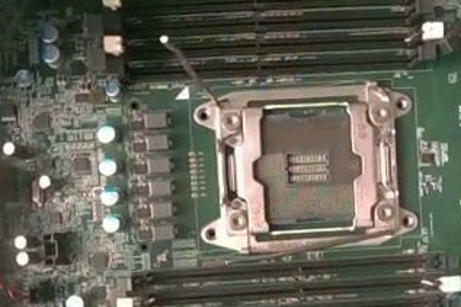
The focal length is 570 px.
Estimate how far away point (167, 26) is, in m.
0.264
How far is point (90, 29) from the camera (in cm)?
26.3
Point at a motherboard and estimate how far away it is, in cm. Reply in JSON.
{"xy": [282, 207], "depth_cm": 27.0}
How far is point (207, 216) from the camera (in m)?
0.272
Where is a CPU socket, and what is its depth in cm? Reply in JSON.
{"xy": [304, 153], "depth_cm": 27.0}
